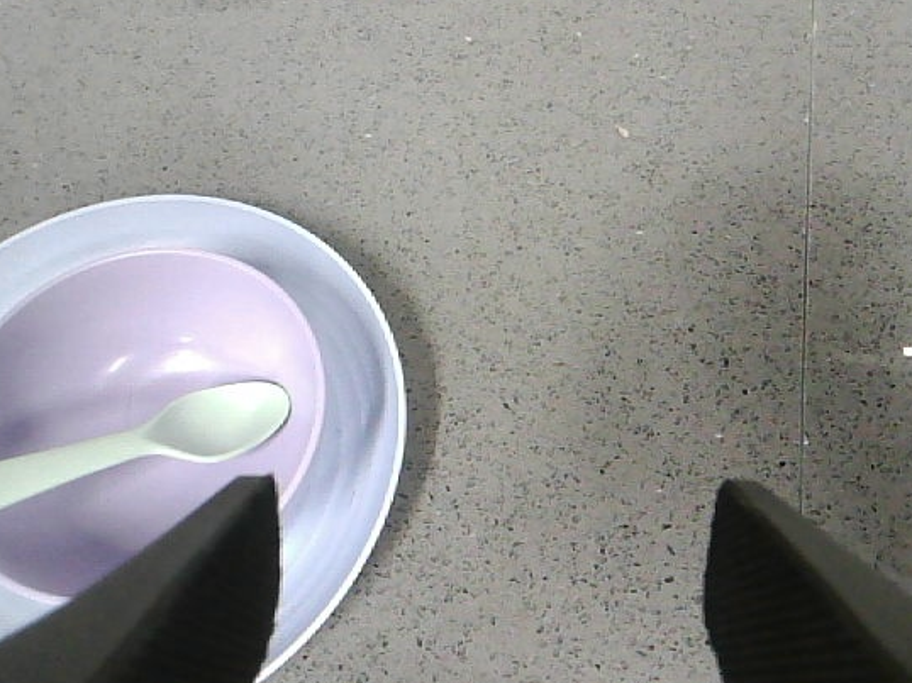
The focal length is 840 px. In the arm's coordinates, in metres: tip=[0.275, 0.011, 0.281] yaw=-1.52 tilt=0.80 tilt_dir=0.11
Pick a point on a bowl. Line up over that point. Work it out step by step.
Bowl: at (133, 331)
Spot straight below the gripper: (523, 644)
Error right in the picture ≈ -0.159 m
Error up in the picture ≈ 0.118 m
Picture right, in the arm's axes = (cos(yaw), sin(yaw)) = (cos(-1.52), sin(-1.52)) = (0.051, -0.999)
Picture up, in the arm's axes = (-sin(yaw), cos(yaw)) = (0.999, 0.051)
Move = error right × picture right + error up × picture up = -0.159 × (0.051, -0.999) + 0.118 × (0.999, 0.051) = (0.110, 0.165) m
Target = tip + move = (0.275, 0.011) + (0.110, 0.165) = (0.385, 0.176) m
Length of the move = √(0.110² + 0.165²) = 0.198 m
Lined up already (within 0.02 m)? 0.198 ≥ 0.02, so no
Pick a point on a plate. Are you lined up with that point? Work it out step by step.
Plate: at (333, 521)
Spot straight below the gripper: (523, 644)
Error right in the picture ≈ -0.073 m
Error up in the picture ≈ 0.043 m
Picture right, in the arm's axes = (cos(yaw), sin(yaw)) = (cos(-1.52), sin(-1.52)) = (0.051, -0.999)
Picture up, in the arm's axes = (-sin(yaw), cos(yaw)) = (0.999, 0.051)
Move = error right × picture right + error up × picture up = -0.073 × (0.051, -0.999) + 0.043 × (0.999, 0.051) = (0.039, 0.075) m
Target = tip + move = (0.275, 0.011) + (0.039, 0.075) = (0.314, 0.086) m
Length of the move = √(0.039² + 0.075²) = 0.085 m
Lined up (within 0.02 m)? 0.085 ≥ 0.02, so no
